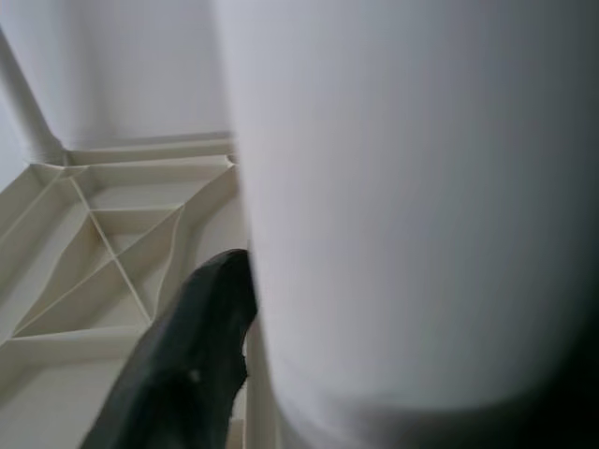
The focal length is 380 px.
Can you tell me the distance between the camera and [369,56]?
0.293ft

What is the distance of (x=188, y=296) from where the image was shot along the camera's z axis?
69 mm

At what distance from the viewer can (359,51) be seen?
8.9 cm

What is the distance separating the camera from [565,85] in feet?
0.289

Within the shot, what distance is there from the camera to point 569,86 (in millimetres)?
88

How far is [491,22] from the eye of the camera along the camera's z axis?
81 mm

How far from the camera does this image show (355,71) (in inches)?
3.54

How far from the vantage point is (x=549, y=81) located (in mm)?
86
